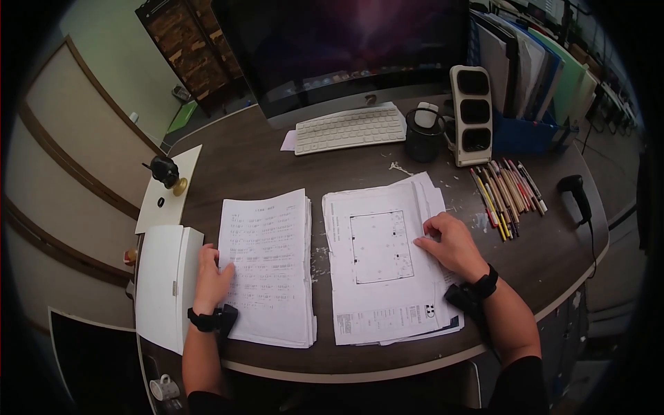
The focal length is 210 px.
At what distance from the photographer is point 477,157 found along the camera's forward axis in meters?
0.400

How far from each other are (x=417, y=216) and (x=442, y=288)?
0.148 metres

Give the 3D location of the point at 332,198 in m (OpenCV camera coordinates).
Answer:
(0.008, -0.006, 0.431)

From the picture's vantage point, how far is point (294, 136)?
0.573 metres

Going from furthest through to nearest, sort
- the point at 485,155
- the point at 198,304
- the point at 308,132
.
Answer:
the point at 308,132, the point at 485,155, the point at 198,304

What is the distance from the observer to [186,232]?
0.427 m

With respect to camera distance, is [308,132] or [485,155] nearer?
[485,155]

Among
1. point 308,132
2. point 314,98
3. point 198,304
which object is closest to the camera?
point 198,304

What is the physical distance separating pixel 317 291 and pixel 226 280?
7.05 inches

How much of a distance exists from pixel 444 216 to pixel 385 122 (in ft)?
0.931

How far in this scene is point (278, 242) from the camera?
404 mm

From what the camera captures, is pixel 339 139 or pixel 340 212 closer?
pixel 340 212

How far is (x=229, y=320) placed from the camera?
13.24 inches

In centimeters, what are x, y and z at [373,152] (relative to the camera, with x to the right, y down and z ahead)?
(10.8, -11.9, 49.3)

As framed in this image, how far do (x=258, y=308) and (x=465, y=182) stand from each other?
1.698ft

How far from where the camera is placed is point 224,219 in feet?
1.450

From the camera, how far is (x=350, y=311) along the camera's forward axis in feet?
1.087

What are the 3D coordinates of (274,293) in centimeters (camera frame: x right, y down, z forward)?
(-10.0, 17.0, 35.9)

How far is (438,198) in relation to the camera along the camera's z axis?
0.401 metres

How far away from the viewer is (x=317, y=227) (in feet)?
1.427

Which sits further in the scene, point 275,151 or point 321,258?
point 275,151

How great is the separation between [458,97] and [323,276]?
45.5cm

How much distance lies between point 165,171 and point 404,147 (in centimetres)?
64.5
